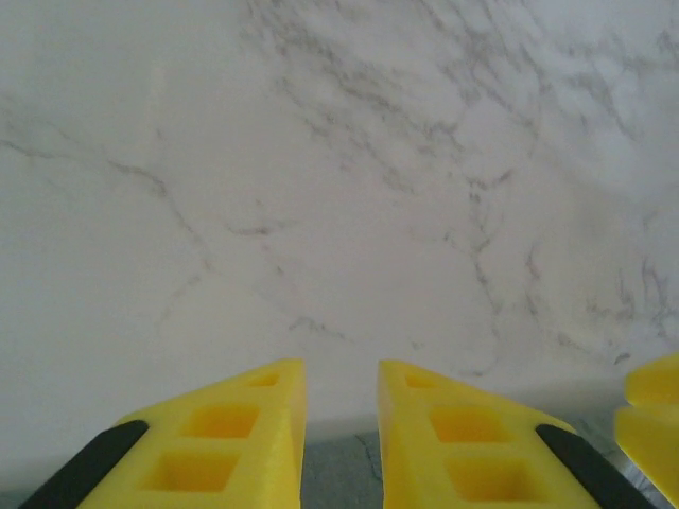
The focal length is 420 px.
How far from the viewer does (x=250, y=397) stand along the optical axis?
73 millimetres

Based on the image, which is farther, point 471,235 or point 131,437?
point 471,235

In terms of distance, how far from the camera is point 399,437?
6.4cm

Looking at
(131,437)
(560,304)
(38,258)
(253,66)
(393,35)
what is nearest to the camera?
(131,437)

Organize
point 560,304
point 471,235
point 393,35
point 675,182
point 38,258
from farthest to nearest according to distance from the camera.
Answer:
1. point 675,182
2. point 560,304
3. point 471,235
4. point 393,35
5. point 38,258

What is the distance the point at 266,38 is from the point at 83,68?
61 mm

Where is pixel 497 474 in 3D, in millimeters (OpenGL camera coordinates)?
(23, -32, -59)

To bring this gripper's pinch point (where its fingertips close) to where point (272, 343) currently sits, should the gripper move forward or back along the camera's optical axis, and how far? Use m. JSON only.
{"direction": "forward", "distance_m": 0.064}

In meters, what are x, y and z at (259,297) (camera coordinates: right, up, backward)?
(-0.030, -0.017, -0.156)

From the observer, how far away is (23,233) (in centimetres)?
12.4

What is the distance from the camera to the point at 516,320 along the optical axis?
0.213 meters

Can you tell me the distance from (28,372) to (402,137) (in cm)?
15.8

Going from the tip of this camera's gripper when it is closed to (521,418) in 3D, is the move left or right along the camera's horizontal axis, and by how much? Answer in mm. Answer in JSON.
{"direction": "right", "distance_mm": 29}

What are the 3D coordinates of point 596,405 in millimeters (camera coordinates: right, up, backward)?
(156, -92, -248)

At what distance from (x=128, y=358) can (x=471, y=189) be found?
0.518ft

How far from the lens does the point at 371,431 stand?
18.2 centimetres

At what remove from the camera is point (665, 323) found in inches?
10.70

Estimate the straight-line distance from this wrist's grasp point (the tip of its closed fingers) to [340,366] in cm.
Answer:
7.9

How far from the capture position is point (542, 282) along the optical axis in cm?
21.9

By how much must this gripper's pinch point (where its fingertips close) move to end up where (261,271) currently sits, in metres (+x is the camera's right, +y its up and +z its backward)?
(-0.030, 0.022, -0.060)

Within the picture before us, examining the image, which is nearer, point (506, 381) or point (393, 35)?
point (393, 35)

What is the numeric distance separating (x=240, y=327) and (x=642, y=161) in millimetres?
252

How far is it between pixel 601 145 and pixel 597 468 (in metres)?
0.226

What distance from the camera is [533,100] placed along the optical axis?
0.675 feet

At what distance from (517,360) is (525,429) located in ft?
0.554

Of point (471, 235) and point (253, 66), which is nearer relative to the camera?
point (253, 66)

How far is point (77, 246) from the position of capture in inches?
5.12
